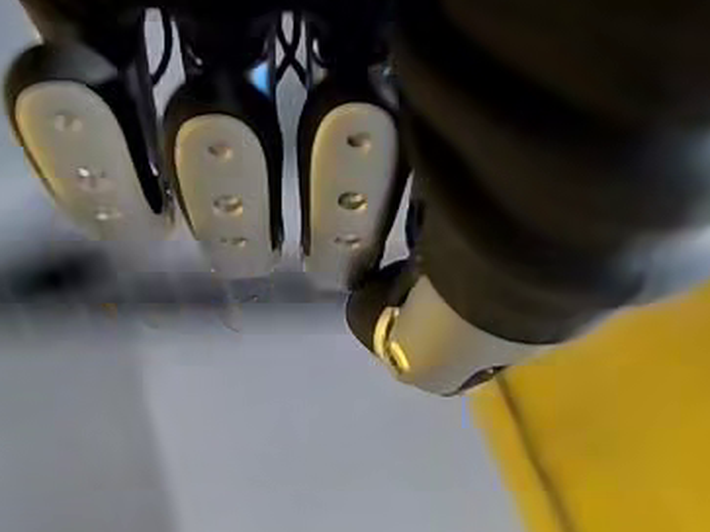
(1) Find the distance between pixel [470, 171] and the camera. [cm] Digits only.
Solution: 6.7
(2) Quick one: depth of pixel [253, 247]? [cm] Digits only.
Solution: 11.6
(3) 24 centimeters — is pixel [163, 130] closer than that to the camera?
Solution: Yep.
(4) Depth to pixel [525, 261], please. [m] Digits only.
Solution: 0.069
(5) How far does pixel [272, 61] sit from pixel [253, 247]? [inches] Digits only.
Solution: 1.4
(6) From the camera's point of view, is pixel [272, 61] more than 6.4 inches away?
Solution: Nope.
